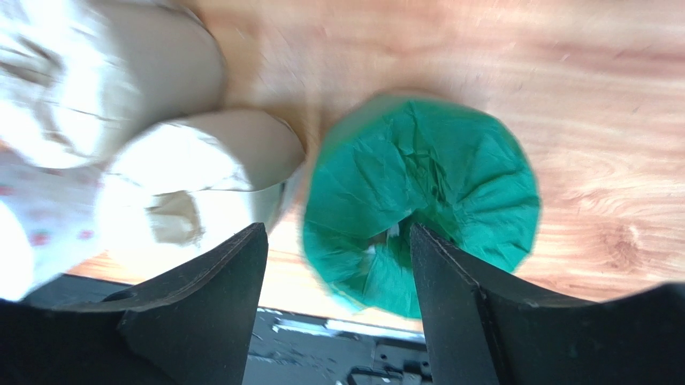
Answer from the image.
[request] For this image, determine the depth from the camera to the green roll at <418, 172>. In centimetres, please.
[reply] 15.0
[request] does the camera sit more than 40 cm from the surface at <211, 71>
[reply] no
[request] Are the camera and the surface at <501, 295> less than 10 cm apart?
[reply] yes
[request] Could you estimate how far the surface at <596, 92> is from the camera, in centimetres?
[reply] 23.8
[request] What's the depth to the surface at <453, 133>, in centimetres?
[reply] 14.9
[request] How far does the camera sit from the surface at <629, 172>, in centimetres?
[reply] 25.1
